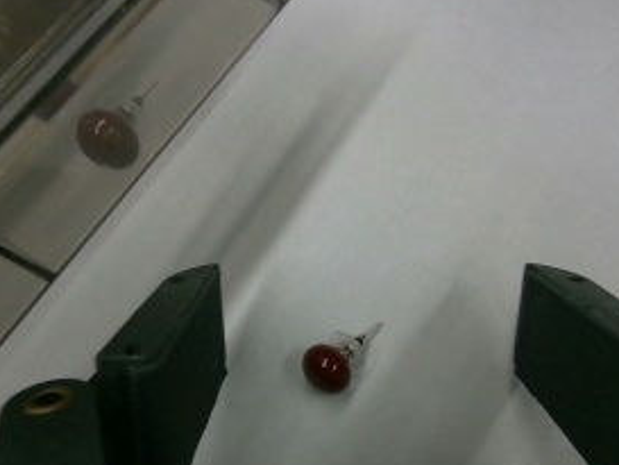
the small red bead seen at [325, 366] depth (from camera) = 4.1 in
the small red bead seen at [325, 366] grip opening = 0.4 in
